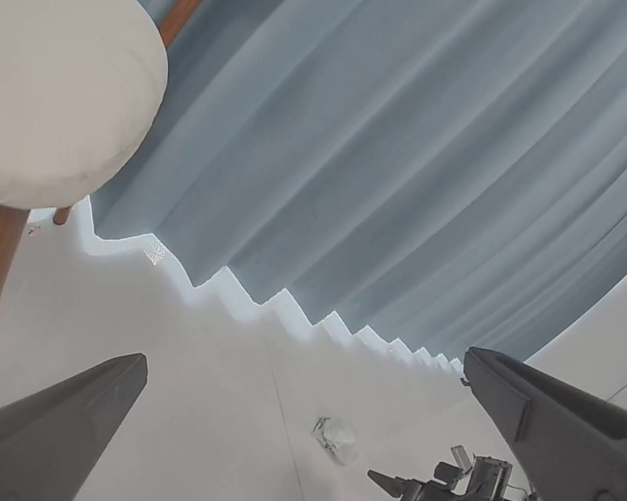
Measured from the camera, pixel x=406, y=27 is 46.7 centimeters away.
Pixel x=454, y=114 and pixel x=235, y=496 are 78.0 centimeters apart.
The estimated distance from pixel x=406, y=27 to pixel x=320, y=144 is 24.5 centimeters.
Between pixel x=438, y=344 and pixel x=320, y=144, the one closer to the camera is pixel x=320, y=144.
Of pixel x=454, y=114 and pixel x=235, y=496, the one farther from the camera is pixel x=454, y=114.
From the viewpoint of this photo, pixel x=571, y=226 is 110.3 centimeters away.
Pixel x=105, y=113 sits 12.6 centimeters from the camera.
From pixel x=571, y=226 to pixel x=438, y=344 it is 72.8 centimeters.
